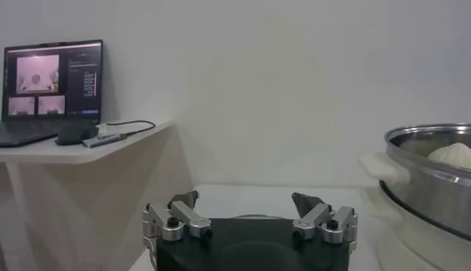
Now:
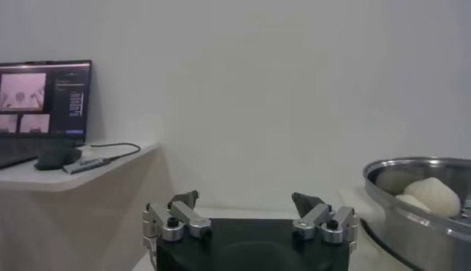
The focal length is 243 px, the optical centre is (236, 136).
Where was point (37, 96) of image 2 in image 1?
[52, 77]
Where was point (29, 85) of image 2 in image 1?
[44, 67]
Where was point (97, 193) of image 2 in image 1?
[115, 172]
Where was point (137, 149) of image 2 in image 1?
[153, 125]
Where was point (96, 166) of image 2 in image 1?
[113, 140]
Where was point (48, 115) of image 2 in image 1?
[63, 97]
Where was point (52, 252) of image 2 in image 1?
[76, 229]
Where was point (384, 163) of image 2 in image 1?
[407, 130]
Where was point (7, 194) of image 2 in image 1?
[31, 175]
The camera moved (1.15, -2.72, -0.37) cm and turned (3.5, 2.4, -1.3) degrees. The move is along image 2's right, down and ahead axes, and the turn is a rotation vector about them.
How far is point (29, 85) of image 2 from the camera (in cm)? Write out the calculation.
In image 1: (44, 67)
Lens distortion: small
With the camera's turn undone = (44, 67) rotated by (-3.5, -2.4, 1.3) degrees = (32, 76)
Shift in y = 76 - 85 = -9 px, too small to triangulate
Depth by eye ~ 76.4 cm
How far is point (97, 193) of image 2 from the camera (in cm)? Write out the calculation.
In image 1: (115, 172)
Lens distortion: small
With the camera's turn undone = (115, 172) rotated by (-3.5, -2.4, 1.3) degrees = (100, 185)
Shift in y = 185 - 193 = -8 px, too small to triangulate
Depth by eye ~ 80.9 cm
